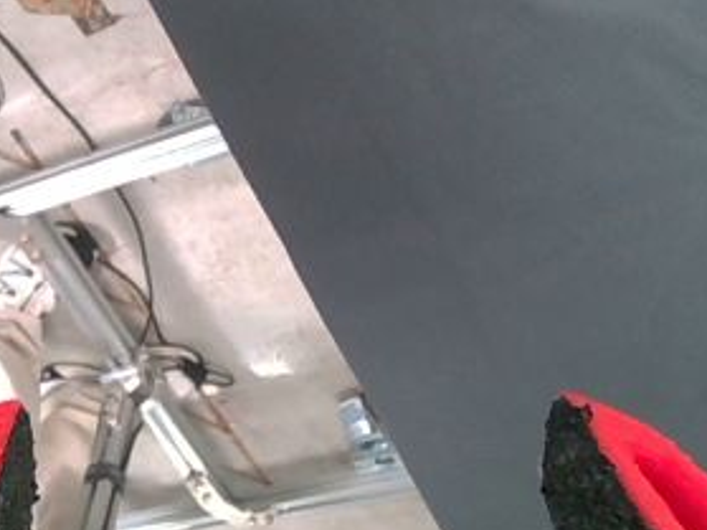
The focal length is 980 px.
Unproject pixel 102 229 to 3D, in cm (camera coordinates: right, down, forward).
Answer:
(-39.3, -5.6, 149.6)

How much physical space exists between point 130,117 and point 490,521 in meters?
1.06

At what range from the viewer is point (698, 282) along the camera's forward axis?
32.4cm

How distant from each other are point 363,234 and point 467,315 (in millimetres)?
47

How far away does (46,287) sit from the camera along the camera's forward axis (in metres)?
1.45

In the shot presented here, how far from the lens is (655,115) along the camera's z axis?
28.7 cm

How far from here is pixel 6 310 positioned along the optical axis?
1478mm

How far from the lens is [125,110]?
1341 mm

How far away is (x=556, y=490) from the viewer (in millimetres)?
99

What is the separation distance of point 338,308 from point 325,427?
145.7 centimetres

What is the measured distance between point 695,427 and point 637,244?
85mm

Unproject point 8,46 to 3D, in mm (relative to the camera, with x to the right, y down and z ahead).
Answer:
(-472, -300, 1277)

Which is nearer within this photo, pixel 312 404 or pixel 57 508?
pixel 57 508

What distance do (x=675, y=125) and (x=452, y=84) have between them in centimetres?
6.3

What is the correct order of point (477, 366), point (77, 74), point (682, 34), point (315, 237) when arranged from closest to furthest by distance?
1. point (682, 34)
2. point (315, 237)
3. point (477, 366)
4. point (77, 74)

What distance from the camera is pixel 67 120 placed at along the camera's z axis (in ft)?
4.43

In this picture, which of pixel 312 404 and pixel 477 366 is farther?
pixel 312 404

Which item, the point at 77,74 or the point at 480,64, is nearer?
the point at 480,64

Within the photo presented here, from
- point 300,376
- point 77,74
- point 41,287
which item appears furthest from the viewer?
point 300,376

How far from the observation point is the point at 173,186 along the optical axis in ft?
4.72

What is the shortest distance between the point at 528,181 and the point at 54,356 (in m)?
1.37

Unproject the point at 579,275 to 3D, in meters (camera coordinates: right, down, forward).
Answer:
(0.069, 0.002, 0.323)

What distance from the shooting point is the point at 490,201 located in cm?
30.6
